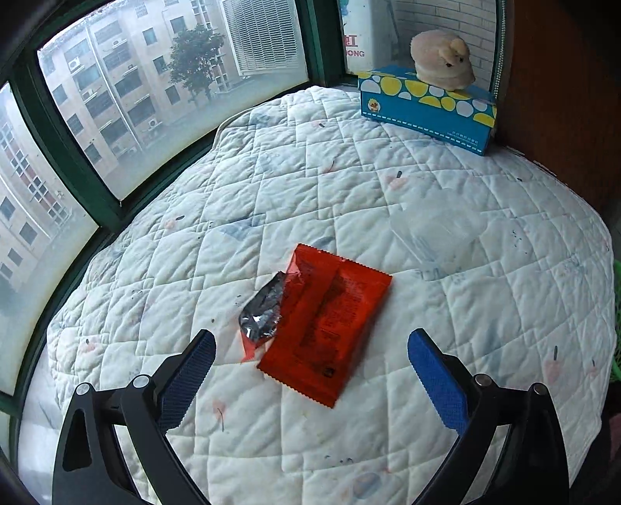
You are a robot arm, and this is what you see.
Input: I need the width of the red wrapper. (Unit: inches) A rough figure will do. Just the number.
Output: 3
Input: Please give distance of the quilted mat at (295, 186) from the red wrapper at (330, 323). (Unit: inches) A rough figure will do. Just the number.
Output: 7
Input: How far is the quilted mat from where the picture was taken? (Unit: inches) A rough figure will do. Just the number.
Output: 11
